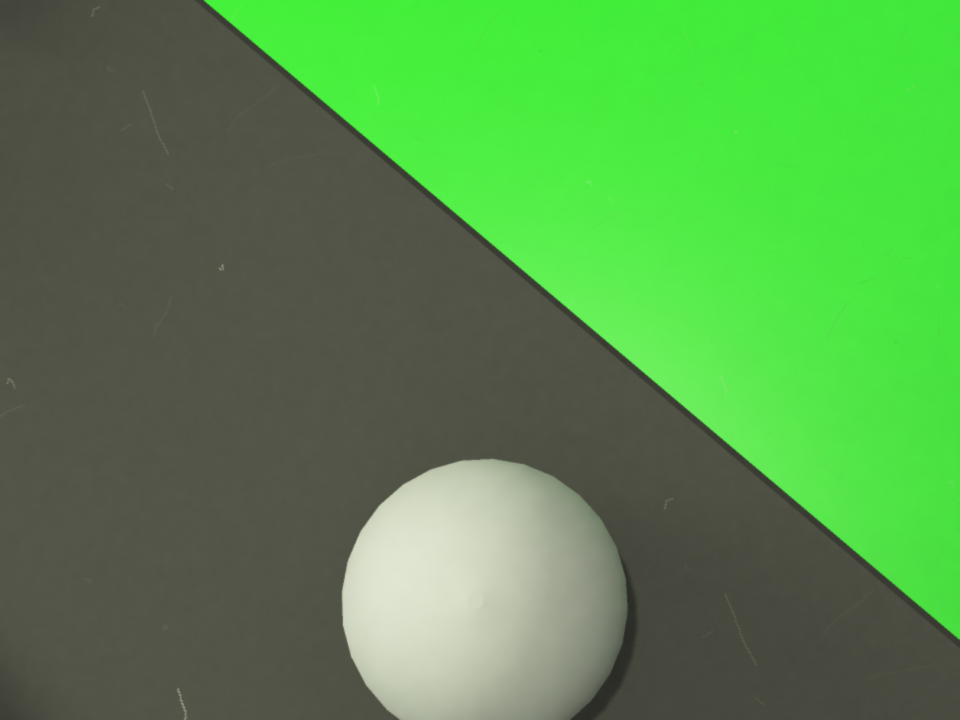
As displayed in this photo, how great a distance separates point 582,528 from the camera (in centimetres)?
39.1

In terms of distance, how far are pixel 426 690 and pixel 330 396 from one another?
0.101 metres

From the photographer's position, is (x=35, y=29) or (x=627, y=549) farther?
(x=35, y=29)

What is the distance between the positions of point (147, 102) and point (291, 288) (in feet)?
0.219

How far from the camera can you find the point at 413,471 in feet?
1.474

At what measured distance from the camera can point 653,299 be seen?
1411 millimetres

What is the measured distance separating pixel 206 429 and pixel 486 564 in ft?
0.363

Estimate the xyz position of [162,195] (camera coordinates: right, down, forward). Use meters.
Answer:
(-0.087, -0.045, 0.465)

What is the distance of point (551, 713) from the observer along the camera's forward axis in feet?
1.274

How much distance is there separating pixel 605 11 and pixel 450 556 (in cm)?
113.1

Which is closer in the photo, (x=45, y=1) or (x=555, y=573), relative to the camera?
(x=555, y=573)

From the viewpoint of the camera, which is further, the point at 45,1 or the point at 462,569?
the point at 45,1

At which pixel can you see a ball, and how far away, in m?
(484, 597), 0.375 m

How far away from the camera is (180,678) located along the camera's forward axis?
0.445m

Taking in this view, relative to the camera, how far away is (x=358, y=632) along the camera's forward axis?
1.285 ft

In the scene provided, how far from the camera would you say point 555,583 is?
0.380 m

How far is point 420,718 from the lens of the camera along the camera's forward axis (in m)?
0.390

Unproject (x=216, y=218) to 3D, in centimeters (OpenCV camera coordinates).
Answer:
(-7.2, -3.9, 46.3)
